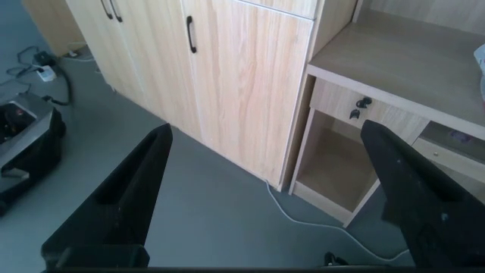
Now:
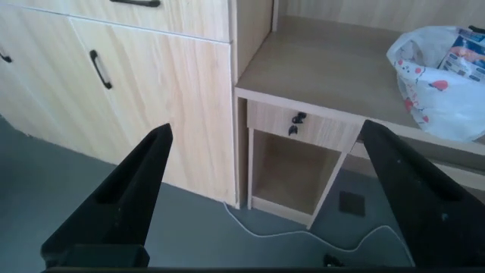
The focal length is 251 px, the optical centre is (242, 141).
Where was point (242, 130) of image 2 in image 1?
[304, 109]
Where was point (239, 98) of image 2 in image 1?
[309, 76]
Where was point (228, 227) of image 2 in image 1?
[266, 205]
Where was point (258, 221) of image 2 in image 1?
[296, 207]
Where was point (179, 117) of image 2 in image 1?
[248, 86]
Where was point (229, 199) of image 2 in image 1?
[273, 179]
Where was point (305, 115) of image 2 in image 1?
[370, 101]
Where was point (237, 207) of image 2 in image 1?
[279, 189]
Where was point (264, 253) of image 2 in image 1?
[296, 237]
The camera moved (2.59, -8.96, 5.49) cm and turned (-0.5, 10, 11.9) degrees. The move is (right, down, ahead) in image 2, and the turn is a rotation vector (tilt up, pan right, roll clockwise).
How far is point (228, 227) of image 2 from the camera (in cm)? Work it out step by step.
In image 1: (266, 205)
Lens distortion: small
With the camera's turn undone = (266, 205) rotated by (0.5, -10, -11.9) degrees = (235, 201)
Parallax in y = 201 - 227 = -26 px
Pixels from centre = 201 - 141 = 60 px
Depth = (focal length * move down - pixels from centre * move ahead) / parallax = (251 * (-8.96) - 60 * 5.49) / (-26) = (-2248.96 - 329.4) / (-26) = -2578.36 / (-26) = 99.2 cm
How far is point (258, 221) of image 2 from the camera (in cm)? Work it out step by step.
In image 1: (296, 207)
Lens distortion: small
With the camera's turn undone = (296, 207) rotated by (0.5, -10, -11.9) degrees = (263, 195)
Parallax in y = 195 - 221 = -26 px
Pixels from centre = 195 - 141 = 54 px
Depth = (focal length * move down - pixels from centre * move ahead) / parallax = (251 * (-8.96) - 54 * 5.49) / (-26) = (-2248.96 - 296.46) / (-26) = -2545.42 / (-26) = 97.9 cm
